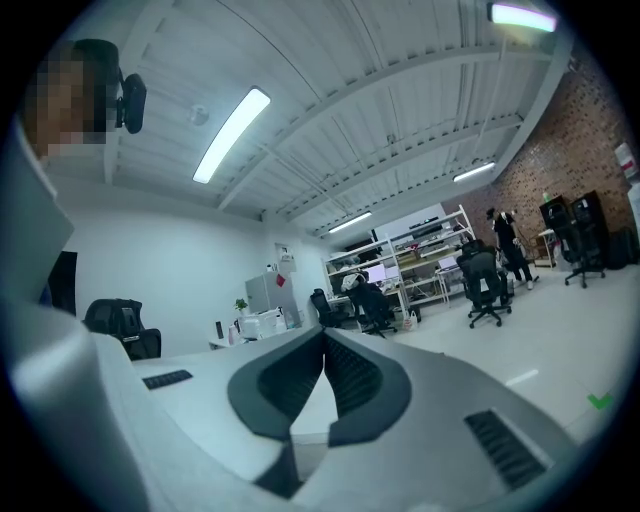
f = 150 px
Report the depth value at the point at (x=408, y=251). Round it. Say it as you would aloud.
three hundred twenty-three centimetres
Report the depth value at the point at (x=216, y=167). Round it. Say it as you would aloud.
one hundred twenty-one centimetres
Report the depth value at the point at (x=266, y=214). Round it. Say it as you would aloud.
two hundred ninety-one centimetres
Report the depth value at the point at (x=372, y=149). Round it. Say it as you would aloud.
one hundred ninety-seven centimetres
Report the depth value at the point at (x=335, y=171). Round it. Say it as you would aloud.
two hundred thirty-three centimetres
